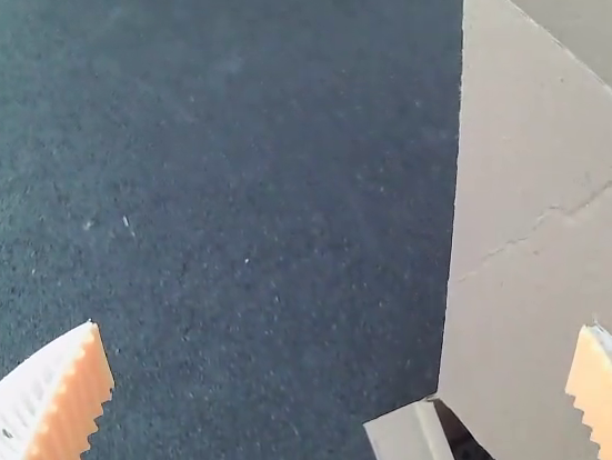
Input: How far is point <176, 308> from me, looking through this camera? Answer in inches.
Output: 10.5 in
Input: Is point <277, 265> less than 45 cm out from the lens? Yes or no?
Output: yes
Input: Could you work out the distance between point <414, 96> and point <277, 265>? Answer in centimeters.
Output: 12.4 cm
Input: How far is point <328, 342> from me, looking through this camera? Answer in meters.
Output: 0.267 m
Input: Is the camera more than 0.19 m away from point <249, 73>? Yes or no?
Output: yes
